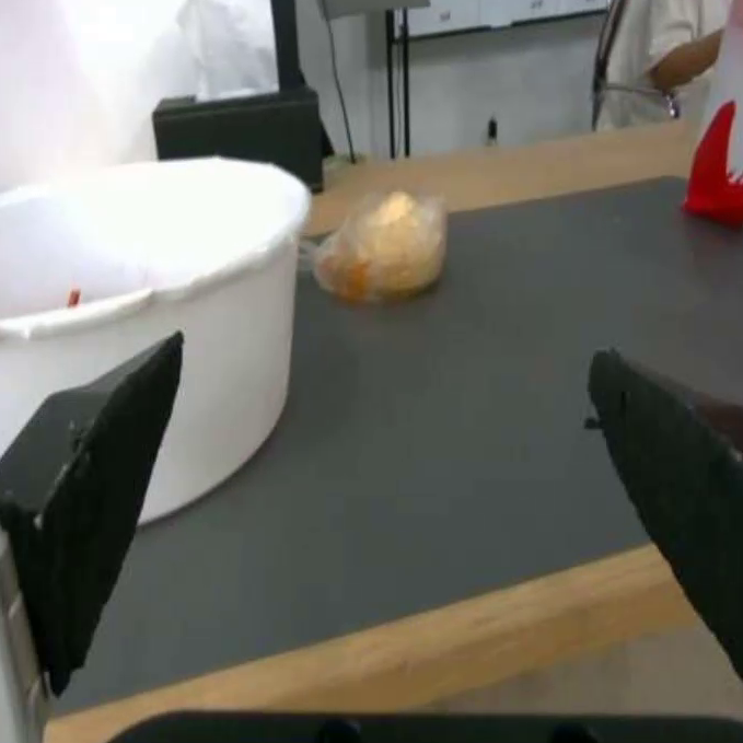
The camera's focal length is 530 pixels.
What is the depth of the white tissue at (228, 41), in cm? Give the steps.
Actual size: about 10.3 cm
Edge pixels: (190, 46), (274, 36)
Size in the image = sqrt((274 - 190)^2 + (46 - 36)^2) = 85 px
Distance from the camera = focal length * actual size / size in the image = 530 * 10.3 / 85 = 64.2 cm
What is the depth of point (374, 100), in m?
3.01
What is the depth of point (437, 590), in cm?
21.0
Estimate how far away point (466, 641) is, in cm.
19.9
